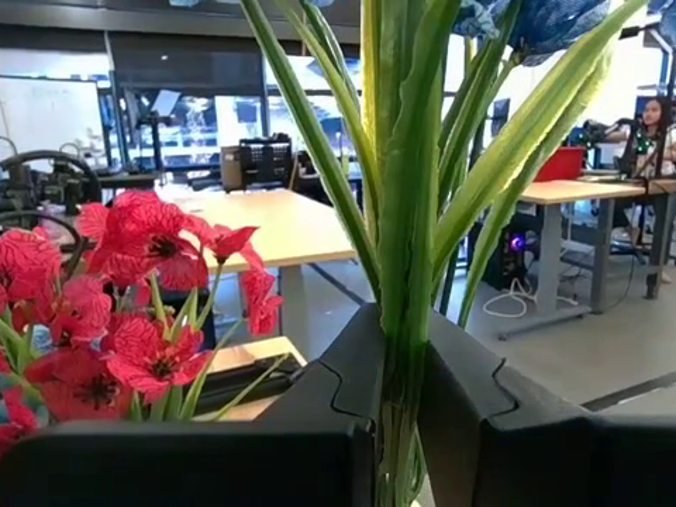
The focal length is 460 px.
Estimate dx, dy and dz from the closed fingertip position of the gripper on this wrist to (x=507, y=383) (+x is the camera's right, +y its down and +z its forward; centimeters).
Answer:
(0.9, 0.2, -4.3)

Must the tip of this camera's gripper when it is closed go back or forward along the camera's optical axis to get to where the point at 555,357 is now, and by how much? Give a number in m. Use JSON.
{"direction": "forward", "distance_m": 2.295}

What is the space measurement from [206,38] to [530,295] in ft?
12.462

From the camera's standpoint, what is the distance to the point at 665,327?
266.3cm

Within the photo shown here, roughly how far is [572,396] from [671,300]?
5.295 feet

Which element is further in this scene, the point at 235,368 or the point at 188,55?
the point at 188,55

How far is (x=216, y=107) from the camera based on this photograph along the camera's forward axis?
4490 mm

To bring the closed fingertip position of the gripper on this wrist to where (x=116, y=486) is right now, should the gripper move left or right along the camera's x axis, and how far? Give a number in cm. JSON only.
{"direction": "left", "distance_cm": 3.3}

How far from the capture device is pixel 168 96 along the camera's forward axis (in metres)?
4.317

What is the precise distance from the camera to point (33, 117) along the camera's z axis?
3.881 meters

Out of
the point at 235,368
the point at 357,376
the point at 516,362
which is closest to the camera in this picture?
the point at 357,376

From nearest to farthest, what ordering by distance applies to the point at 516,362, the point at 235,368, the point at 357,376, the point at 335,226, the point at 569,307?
the point at 357,376, the point at 235,368, the point at 335,226, the point at 516,362, the point at 569,307

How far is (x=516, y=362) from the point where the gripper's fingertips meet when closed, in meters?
2.501

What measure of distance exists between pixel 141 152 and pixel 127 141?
0.149 m

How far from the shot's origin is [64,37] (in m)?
4.008

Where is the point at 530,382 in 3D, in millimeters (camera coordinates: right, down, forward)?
(29, 19, 67)

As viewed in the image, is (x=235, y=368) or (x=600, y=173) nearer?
(x=235, y=368)

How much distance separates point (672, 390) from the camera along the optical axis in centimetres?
203.8

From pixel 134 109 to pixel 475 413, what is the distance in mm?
4723

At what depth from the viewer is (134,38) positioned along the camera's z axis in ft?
13.887

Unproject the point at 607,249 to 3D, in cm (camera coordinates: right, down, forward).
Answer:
(170.1, -2.2, 277.4)

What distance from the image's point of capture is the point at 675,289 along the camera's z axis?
3.225 metres

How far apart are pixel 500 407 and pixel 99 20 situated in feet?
16.418

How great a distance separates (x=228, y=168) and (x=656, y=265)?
131.29 inches

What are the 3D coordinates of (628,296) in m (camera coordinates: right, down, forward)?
(2.086, 0.308, 3.146)

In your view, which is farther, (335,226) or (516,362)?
(516,362)

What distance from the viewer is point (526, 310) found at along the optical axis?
293.6 centimetres
